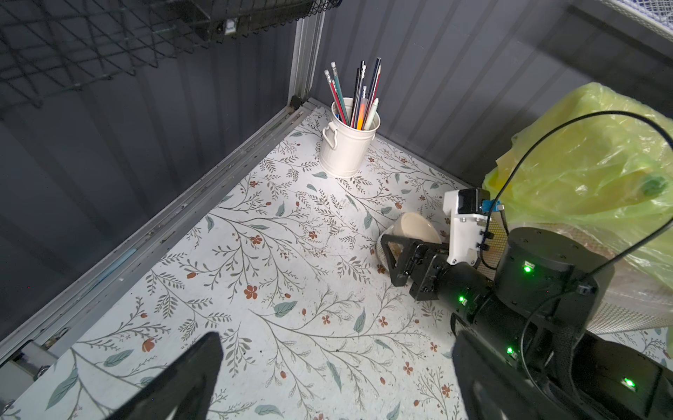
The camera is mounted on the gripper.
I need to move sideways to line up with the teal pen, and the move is 0.3 cm to the right.
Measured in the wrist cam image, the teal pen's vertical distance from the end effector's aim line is 8.4 cm up.
